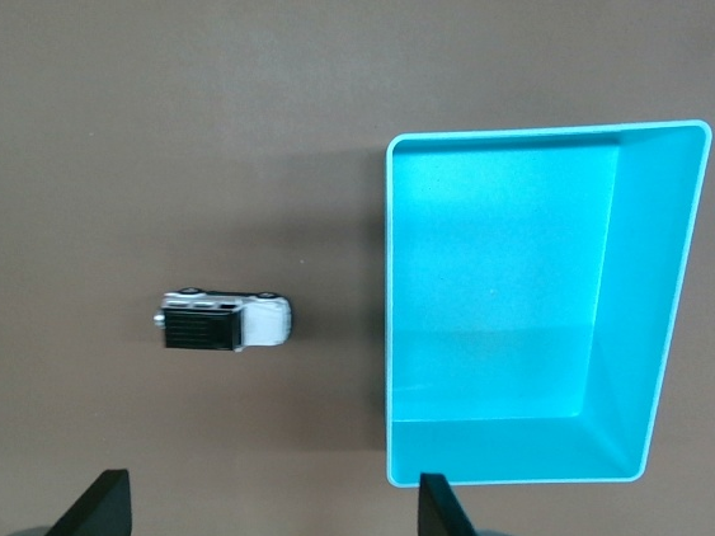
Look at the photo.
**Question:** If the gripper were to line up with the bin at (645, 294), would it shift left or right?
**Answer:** right

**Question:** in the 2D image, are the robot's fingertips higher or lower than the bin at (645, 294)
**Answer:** lower

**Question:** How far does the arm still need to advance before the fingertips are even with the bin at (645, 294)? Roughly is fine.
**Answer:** 11 inches

